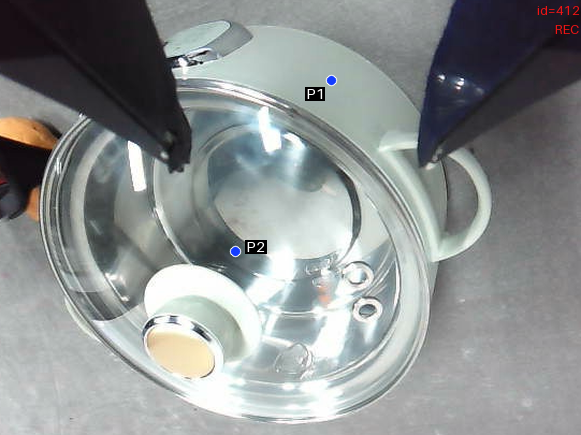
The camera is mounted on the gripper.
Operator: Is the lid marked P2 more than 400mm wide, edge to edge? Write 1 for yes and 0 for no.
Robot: 0
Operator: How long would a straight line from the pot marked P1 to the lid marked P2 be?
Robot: 195mm.
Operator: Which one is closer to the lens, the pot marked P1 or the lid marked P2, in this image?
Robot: The pot.
